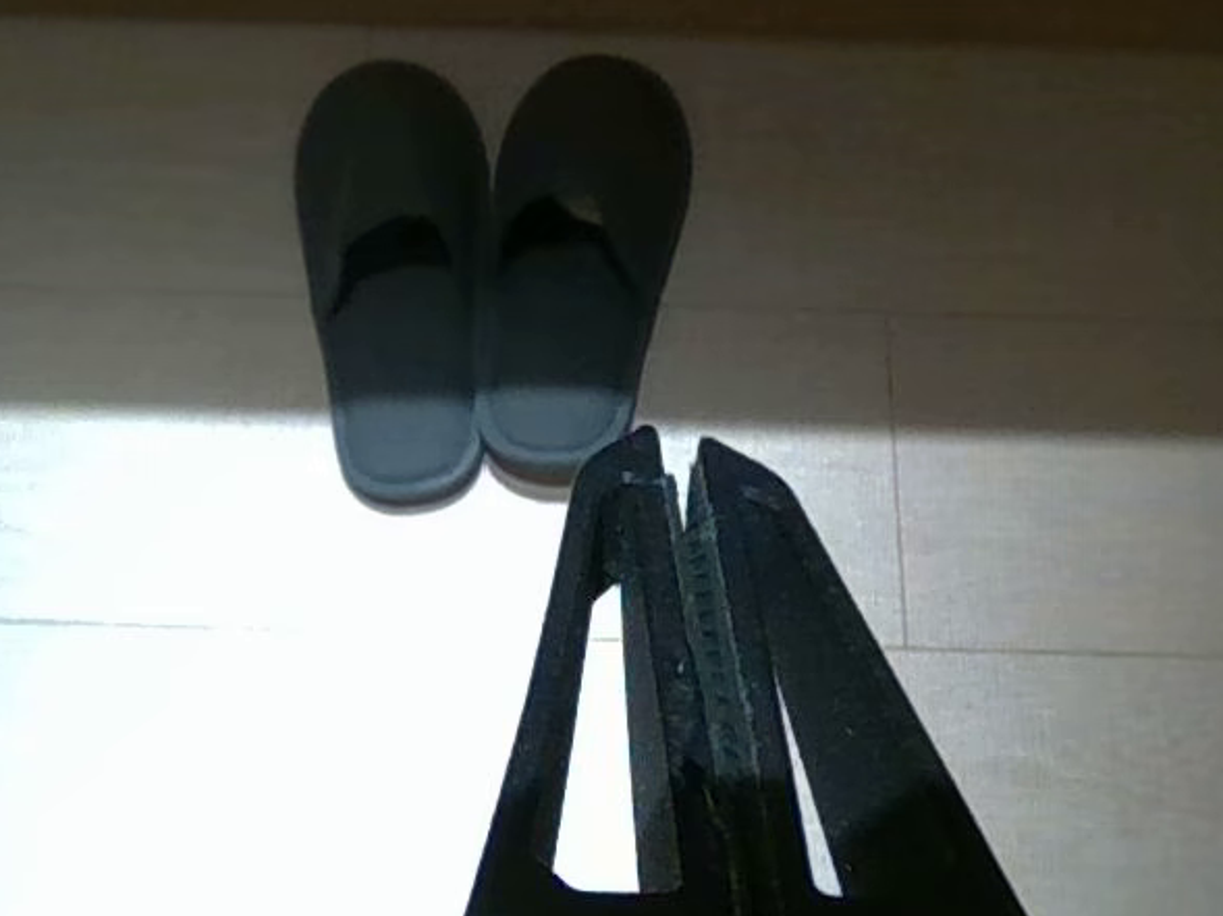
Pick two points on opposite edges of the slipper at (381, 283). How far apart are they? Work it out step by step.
Actual size: about 9.1 cm
Opposite edges: (310, 283), (476, 283)
Size in the image = 476 - 310 = 166 px
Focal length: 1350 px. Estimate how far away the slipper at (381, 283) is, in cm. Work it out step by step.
Depth = focal length * actual size / size in the image = 1350 * 9.1 / 166 = 74.0 cm
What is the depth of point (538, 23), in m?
0.83
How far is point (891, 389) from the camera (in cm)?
74.9
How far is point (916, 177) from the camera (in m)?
0.80
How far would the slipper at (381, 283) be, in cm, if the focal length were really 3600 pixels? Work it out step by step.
Depth = focal length * actual size / size in the image = 3600 * 9.1 / 166 = 197.3 cm
